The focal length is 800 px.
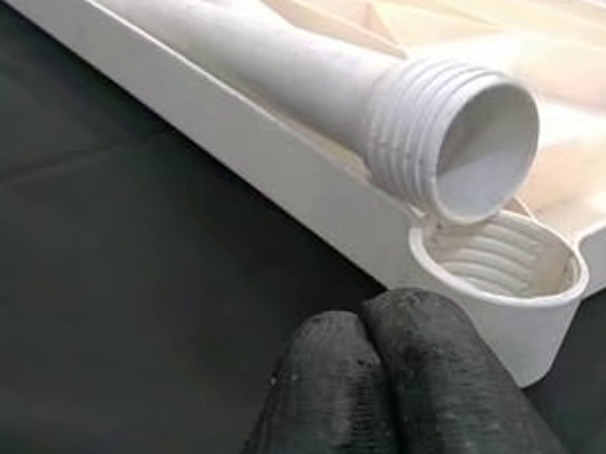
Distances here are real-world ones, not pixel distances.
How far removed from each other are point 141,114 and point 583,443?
23.9 cm

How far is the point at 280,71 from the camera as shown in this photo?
0.282 meters

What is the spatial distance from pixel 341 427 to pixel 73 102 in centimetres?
33.4

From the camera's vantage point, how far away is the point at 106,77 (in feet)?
1.311

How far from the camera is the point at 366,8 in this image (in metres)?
0.479

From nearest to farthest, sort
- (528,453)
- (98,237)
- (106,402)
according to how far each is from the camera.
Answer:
(528,453)
(106,402)
(98,237)

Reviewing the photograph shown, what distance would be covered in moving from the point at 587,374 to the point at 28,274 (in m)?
0.188

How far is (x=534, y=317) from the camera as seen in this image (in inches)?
8.49

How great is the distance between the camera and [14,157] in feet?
1.081

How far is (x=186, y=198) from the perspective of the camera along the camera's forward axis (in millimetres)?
315

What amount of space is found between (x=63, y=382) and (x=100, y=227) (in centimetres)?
7.9

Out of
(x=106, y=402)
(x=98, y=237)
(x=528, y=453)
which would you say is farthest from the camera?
(x=98, y=237)

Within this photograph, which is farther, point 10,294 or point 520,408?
point 10,294

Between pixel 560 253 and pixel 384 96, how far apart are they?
0.233 feet

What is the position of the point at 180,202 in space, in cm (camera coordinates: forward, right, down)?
(31.3, -4.7, -0.9)

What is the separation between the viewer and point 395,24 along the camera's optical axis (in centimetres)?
47.0

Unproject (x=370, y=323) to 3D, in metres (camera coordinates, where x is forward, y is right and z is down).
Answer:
(0.086, 0.007, 0.010)

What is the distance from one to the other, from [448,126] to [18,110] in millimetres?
226

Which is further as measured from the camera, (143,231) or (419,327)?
(143,231)

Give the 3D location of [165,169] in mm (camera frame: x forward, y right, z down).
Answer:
(332, -57, -24)

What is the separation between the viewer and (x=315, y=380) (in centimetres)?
7.2

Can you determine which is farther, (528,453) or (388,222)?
(388,222)

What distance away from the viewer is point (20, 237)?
0.286m
